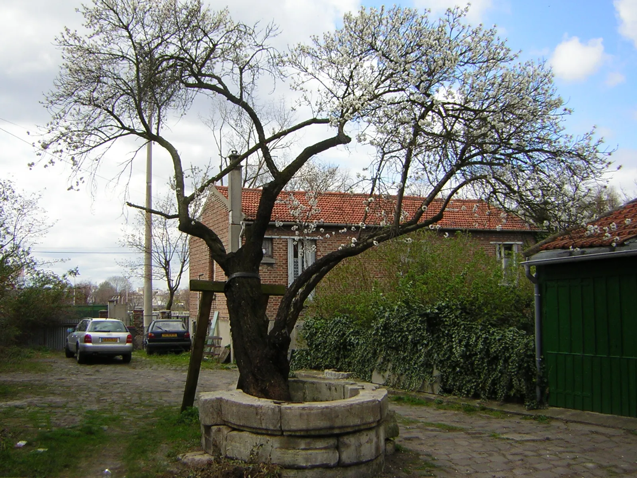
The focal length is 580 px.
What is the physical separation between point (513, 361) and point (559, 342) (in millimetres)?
856

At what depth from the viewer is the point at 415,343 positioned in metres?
12.3

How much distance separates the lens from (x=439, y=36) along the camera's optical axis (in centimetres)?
814

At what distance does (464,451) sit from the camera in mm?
7555

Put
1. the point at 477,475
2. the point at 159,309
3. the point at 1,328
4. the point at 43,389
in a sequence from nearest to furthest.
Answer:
the point at 477,475
the point at 1,328
the point at 43,389
the point at 159,309

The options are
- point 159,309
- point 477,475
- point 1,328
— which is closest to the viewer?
point 477,475

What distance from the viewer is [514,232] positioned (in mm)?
21531

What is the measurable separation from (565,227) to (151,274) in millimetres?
18865

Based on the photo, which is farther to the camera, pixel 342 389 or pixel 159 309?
pixel 159 309

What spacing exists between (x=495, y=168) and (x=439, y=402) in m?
5.61

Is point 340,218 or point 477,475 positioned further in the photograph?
point 340,218

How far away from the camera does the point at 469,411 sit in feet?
34.6

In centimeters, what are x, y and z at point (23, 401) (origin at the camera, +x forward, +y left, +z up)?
(1078, 551, -304)

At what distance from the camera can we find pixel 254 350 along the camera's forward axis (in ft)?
23.9

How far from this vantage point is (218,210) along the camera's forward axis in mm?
22375

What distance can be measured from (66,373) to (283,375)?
11.3 meters

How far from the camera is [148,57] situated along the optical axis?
29.6 feet

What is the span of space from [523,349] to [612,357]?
1.56m

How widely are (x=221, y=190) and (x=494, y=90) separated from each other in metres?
16.0

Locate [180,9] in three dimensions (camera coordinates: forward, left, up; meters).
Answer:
(9.20, 2.20, 3.66)

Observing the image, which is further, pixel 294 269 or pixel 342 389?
pixel 294 269

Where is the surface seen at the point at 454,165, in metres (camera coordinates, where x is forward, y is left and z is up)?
(7.46, -1.76, 0.95)

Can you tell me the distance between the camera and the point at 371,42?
8.46 meters
